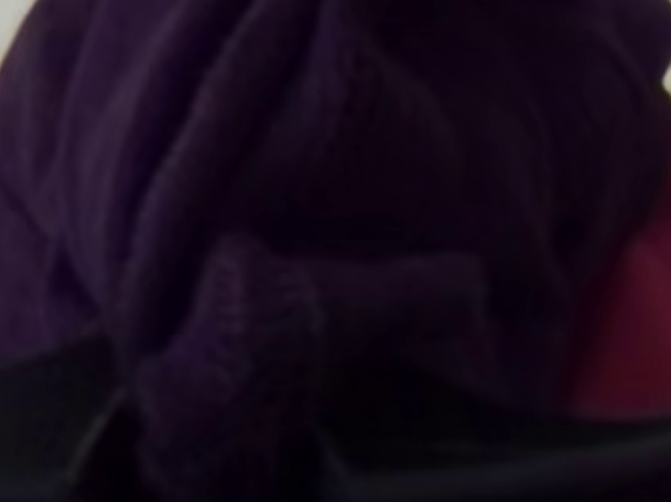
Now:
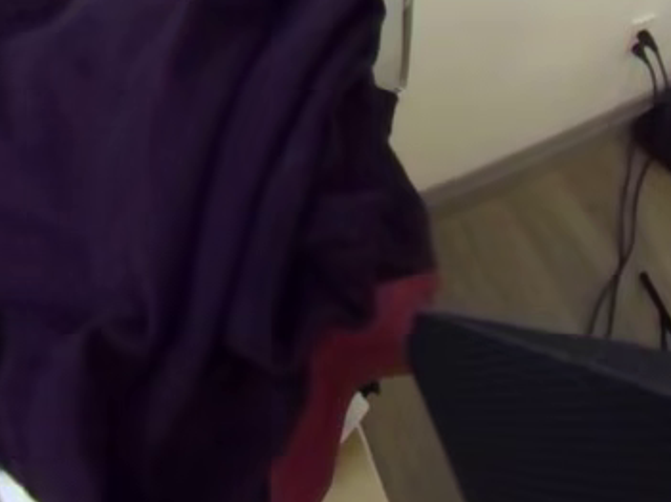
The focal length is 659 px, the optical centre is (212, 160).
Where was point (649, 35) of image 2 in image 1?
out of view
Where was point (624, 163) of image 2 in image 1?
out of view
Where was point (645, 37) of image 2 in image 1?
out of view
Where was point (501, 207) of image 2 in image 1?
out of view
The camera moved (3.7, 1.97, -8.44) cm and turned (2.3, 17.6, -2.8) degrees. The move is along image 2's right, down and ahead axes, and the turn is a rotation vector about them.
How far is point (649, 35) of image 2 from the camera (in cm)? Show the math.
Same point in image 1: out of view, so can't triangulate
Depth by eye ≈ 105.5 cm
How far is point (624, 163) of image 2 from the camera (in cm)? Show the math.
Same point in image 1: out of view, so can't triangulate
Depth by eye ≈ 132.2 cm
